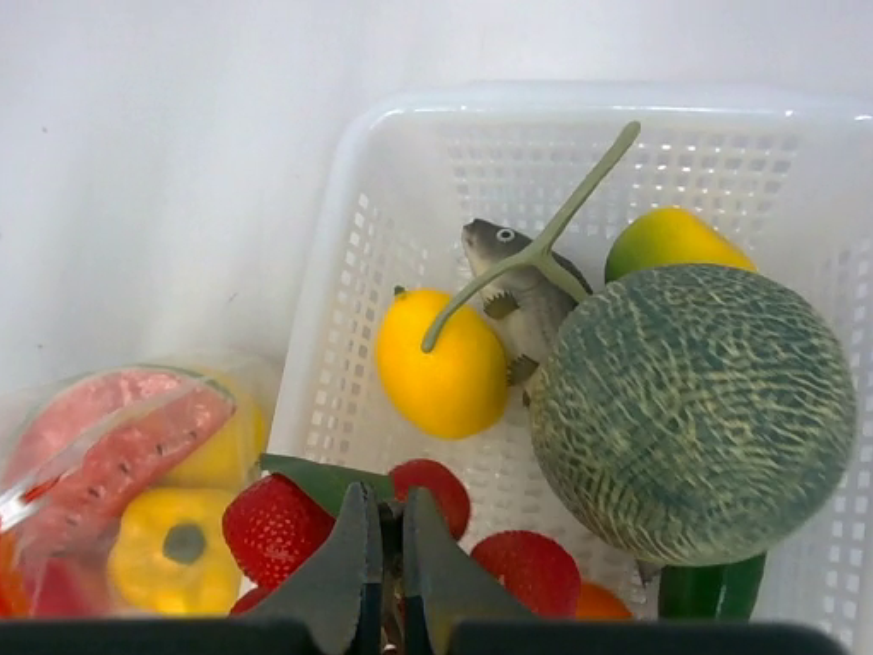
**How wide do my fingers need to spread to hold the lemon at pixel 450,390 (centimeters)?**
6.4

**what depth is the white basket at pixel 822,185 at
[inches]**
12.0

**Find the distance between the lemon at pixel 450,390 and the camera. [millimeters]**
331

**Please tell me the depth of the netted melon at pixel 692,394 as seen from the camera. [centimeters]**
21.0

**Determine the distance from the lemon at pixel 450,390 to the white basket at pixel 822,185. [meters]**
0.195

